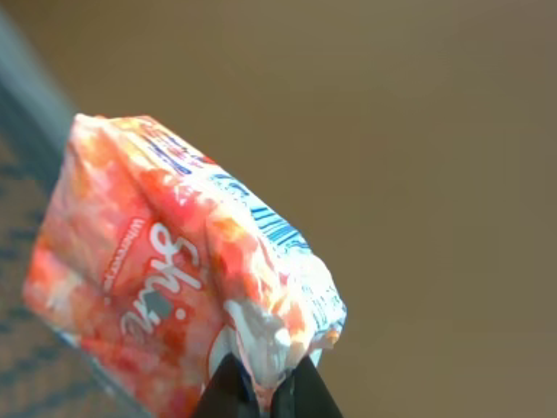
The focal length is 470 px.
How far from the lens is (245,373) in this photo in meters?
0.083

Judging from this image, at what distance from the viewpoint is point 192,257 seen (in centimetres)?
9.6

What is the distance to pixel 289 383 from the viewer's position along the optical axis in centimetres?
7.8

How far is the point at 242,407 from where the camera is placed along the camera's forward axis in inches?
2.80
